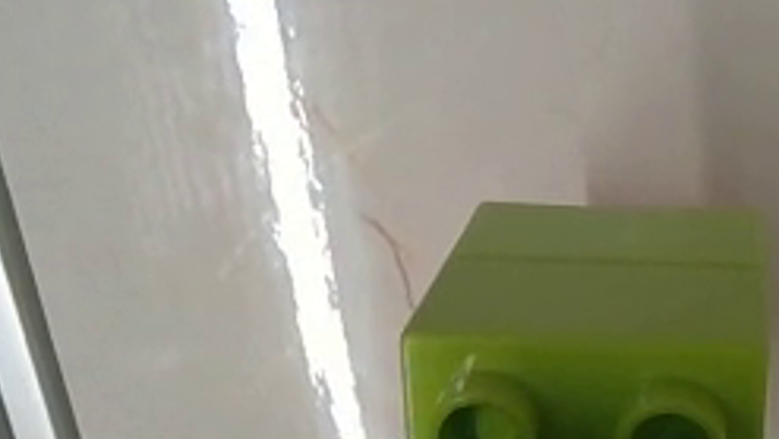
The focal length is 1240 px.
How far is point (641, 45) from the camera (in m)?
0.185
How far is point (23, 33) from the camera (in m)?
0.199
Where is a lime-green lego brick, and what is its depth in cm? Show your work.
Position in the image: (534, 355)
Endpoints: (404, 346), (763, 364)
Size in the image = √((763 − 404)² + (364 − 346)²) = 359 px
Real size ≈ 3.0 cm
Distance from the camera = focal length × real size / size in the image = 1240 × 3.0 / 359 = 10.4 cm
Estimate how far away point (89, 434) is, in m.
0.228
